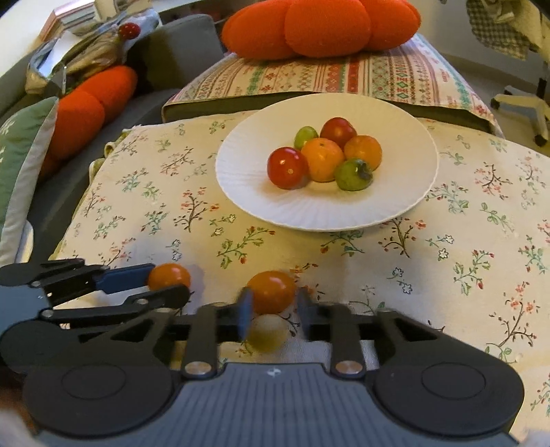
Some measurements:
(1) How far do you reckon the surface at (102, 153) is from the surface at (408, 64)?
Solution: Best guess: 20.6 inches.
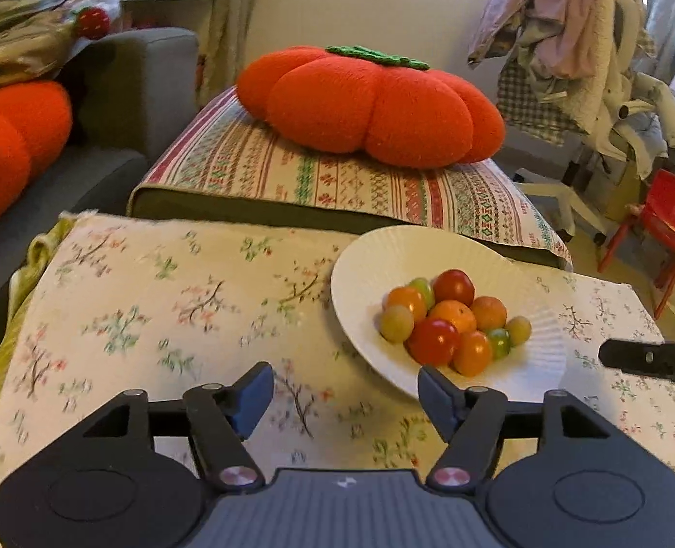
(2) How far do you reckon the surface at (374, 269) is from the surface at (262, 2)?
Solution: Best guess: 72.6 inches.
